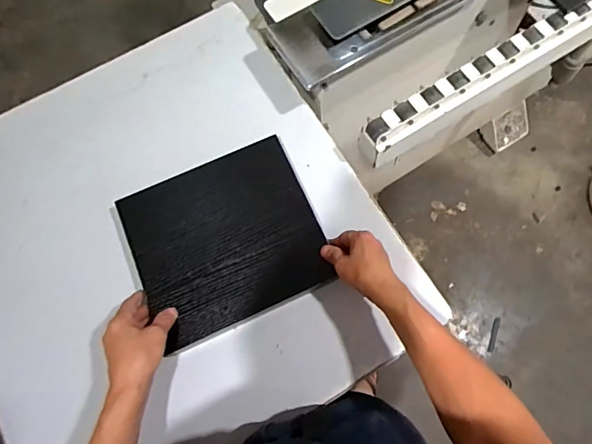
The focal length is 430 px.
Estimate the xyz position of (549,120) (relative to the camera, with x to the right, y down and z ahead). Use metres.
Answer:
(0.997, -0.398, 1.622)

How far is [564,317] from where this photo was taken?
1417 millimetres

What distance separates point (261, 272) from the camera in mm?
638

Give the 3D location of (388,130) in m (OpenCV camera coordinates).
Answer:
(0.137, -0.135, 0.629)

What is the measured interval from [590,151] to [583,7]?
1142 millimetres

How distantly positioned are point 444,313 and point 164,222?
0.436 meters

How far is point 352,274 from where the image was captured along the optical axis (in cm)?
54.8

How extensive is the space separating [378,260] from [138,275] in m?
0.351

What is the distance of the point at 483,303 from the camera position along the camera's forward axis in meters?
1.489

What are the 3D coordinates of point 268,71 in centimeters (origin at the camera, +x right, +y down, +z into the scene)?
(-4.8, -27.1, 77.9)

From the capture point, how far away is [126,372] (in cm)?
51.5

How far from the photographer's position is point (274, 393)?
2.059 ft

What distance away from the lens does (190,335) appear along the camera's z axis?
24.23 inches

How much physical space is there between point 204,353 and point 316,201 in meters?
0.286

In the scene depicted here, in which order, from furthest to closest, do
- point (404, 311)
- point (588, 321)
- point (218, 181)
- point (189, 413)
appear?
point (588, 321)
point (218, 181)
point (189, 413)
point (404, 311)

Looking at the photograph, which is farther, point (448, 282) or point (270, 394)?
point (448, 282)

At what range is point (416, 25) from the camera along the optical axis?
0.725 m

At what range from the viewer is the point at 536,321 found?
4.718 ft

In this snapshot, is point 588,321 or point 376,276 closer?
point 376,276

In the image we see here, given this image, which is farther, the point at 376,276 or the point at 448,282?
the point at 448,282

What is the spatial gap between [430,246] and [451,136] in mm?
410

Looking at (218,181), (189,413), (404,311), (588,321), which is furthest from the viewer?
(588,321)

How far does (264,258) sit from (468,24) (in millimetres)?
603
